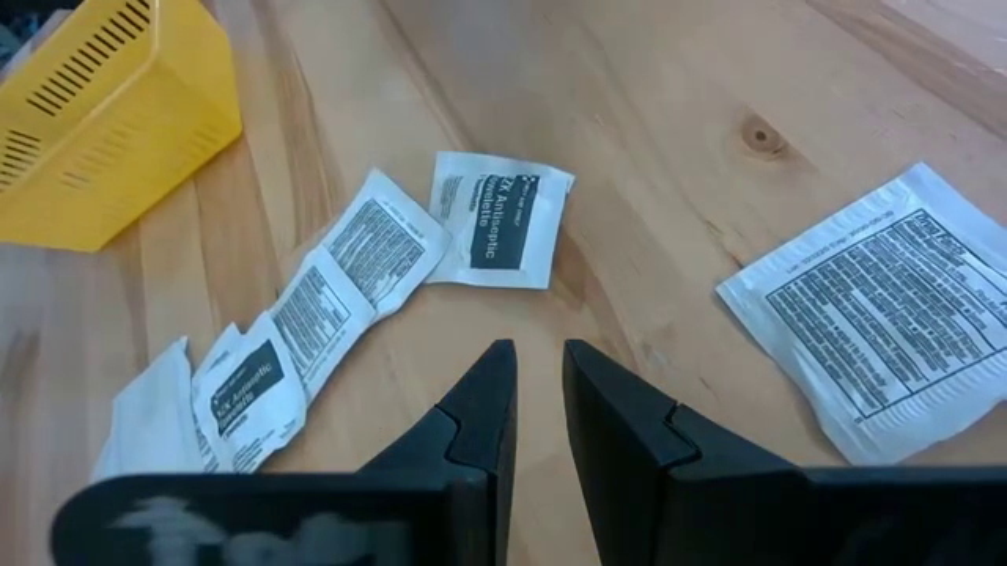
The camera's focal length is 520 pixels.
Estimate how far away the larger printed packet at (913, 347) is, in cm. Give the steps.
True size ≈ 5.4 cm
Edges: (833, 214), (963, 429)
Size in the image = √((963 - 833)² + (429 - 214)²) = 251 px
Depth = focal length × true size / size in the image = 520 × 5.4 / 251 = 11.2 cm
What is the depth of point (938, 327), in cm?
11.2
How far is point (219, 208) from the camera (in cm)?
25.6
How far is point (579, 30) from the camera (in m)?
0.189
